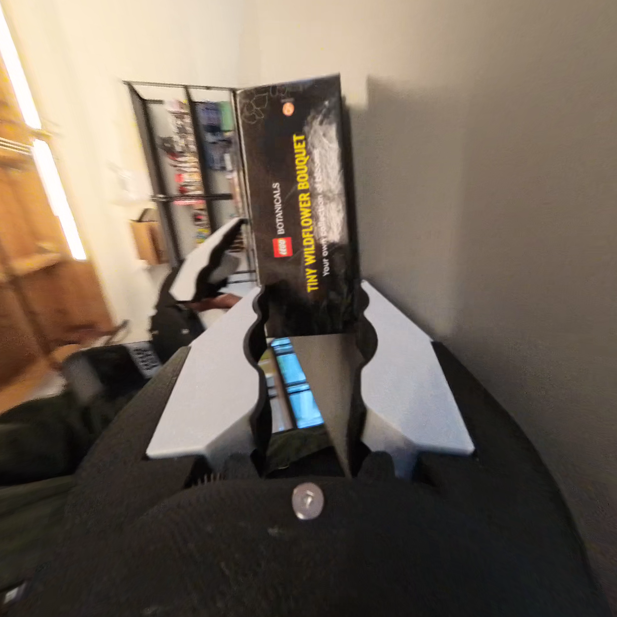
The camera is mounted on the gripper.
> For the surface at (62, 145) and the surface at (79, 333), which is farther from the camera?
surface at (79, 333)
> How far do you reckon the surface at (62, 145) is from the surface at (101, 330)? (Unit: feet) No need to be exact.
8
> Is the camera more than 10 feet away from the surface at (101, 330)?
yes
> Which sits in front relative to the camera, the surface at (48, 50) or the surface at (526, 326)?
surface at (526, 326)
